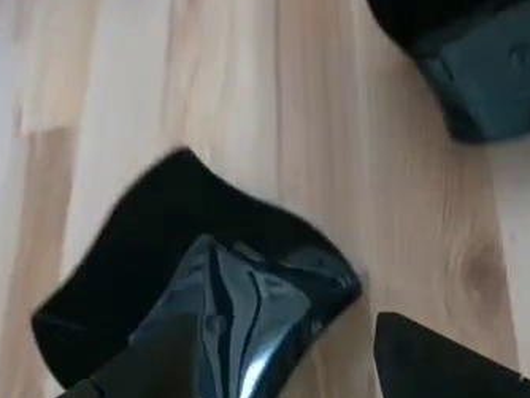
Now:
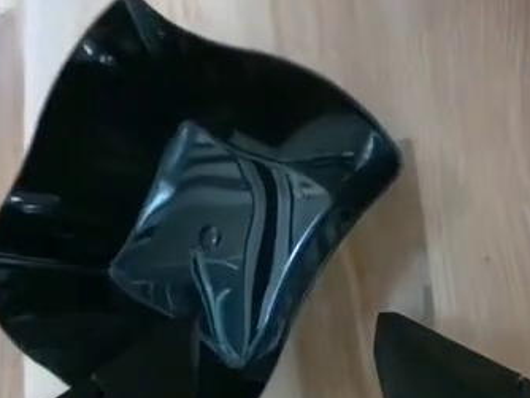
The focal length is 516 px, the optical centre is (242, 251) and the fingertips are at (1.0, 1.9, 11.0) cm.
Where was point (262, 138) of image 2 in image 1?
[259, 251]
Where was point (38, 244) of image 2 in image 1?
[82, 312]
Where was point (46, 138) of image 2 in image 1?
[109, 241]
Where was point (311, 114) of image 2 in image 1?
[300, 244]
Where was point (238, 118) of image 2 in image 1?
[244, 235]
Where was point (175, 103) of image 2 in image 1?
[199, 222]
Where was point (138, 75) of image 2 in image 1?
[180, 202]
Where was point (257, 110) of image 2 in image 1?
[261, 234]
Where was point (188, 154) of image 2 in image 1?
[203, 256]
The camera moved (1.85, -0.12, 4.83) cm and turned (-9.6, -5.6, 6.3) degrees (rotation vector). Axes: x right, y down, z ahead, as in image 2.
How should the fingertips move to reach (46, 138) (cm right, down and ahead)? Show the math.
Match in image 1: (109, 241)
Lens distortion: small
Without the rotation = (109, 241) rotated by (9.6, 5.6, -6.3) degrees = (155, 167)
Shift in x = 155 - 46 = 109 px
Pixels from centre = 155 - 242 = -87 px
Depth = (focal length * move right - pixels from centre * move ahead) / shift = (516 * 1.85 - (-87) * 4.83) / 109 = (954.6 - (-420.21)) / 109 = 1374.81 / 109 = 12.6 cm
Right of the camera = (x - centre x) * depth / focal length = (46 - 242) * 12.6 / 516 = -4.8 cm
Down from the camera = (y - centre y) * depth / focal length = (138 - 251) * 12.6 / 516 = -2.8 cm
Offset = (right, down, depth) - fingertips = (-4.8, -2.8, 12.6) - (1.0, 1.9, 11.0) = (-5.8, -4.7, 1.6) cm
Would the fingertips close on that exact spot? no
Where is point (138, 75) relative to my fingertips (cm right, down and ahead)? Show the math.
Match in image 1: (180, 202)
Lens distortion: small
Without the rotation = (180, 202) rotated by (9.6, 5.6, -6.3) degrees = (220, 118)
Shift in x = 220 - 138 = 82 px
Pixels from centre = 220 - 242 = -22 px
Depth = (focal length * move right - pixels from centre * move ahead) / shift = (516 * 1.85 - (-22) * 4.83) / 82 = (954.6 - (-106.26)) / 82 = 1060.86 / 82 = 12.9 cm
Right of the camera = (x - centre x) * depth / focal length = (138 - 242) * 12.9 / 516 = -2.6 cm
Down from the camera = (y - centre y) * depth / focal length = (75 - 251) * 12.9 / 516 = -4.4 cm
Offset = (right, down, depth) - fingertips = (-2.6, -4.4, 12.9) - (1.0, 1.9, 11.0) = (-3.6, -6.3, 1.9) cm
Would the fingertips close on that exact spot? no
